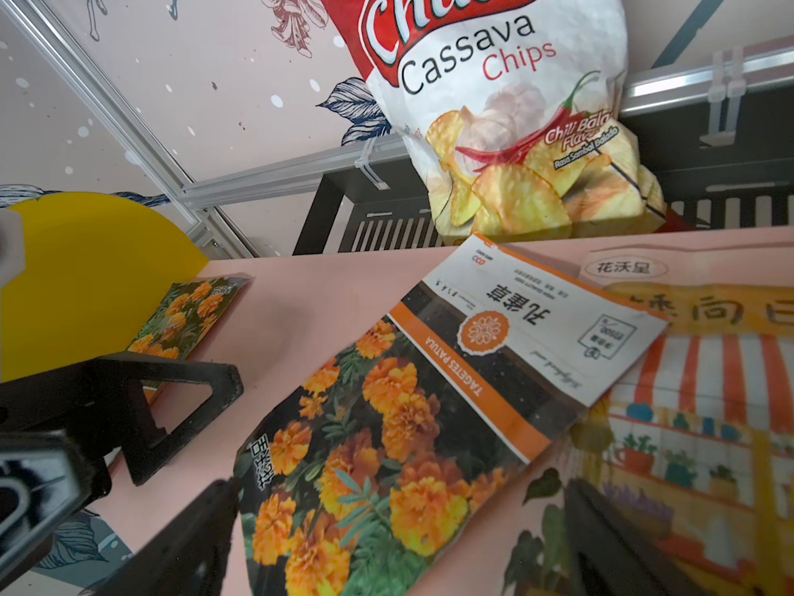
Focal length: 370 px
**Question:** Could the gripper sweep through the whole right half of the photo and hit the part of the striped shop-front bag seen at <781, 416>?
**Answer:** Yes

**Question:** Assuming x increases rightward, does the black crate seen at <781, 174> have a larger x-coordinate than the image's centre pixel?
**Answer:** Yes

